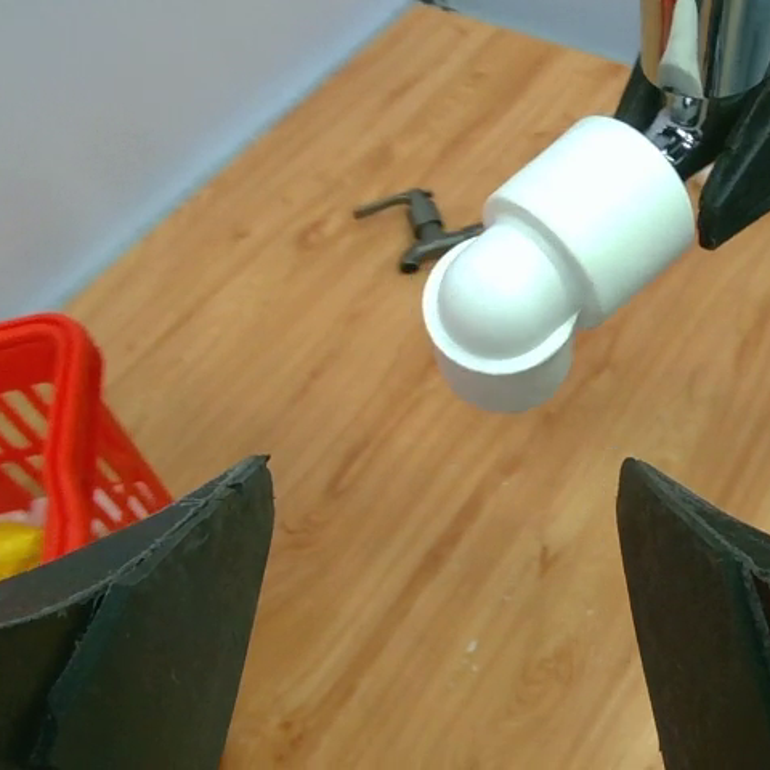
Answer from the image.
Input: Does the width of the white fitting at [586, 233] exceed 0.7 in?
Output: yes
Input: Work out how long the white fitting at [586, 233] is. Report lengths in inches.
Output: 2.6 in
